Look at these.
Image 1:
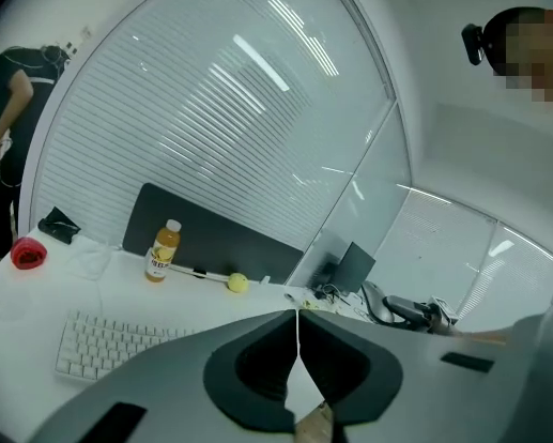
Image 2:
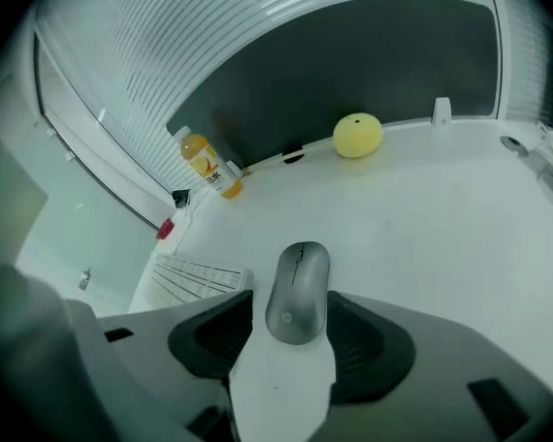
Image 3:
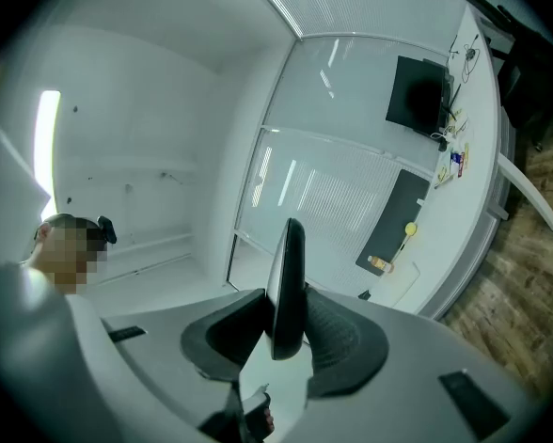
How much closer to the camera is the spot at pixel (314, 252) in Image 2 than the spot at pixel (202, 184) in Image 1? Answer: 37.7 cm.
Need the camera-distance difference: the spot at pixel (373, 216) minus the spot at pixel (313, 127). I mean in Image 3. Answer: -16.8 cm.
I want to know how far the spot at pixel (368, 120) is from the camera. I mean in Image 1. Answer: 84.1 cm.
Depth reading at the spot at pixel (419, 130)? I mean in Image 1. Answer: 129.1 cm.
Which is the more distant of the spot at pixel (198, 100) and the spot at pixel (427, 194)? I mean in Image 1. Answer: The spot at pixel (427, 194).
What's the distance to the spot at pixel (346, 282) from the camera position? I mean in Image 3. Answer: 109.9 cm.
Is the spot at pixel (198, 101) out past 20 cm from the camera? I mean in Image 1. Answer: Yes.
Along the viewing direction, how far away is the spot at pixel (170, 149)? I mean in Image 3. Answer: 181.6 cm.
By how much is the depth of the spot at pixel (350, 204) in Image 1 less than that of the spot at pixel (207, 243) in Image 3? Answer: 122.7 cm.
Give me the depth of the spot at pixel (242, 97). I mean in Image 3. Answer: 148.9 cm.
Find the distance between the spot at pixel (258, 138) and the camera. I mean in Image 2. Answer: 32.6 cm.
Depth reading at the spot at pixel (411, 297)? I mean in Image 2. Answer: 9.2 cm.
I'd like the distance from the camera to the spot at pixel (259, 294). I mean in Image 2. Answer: 17.5 cm.
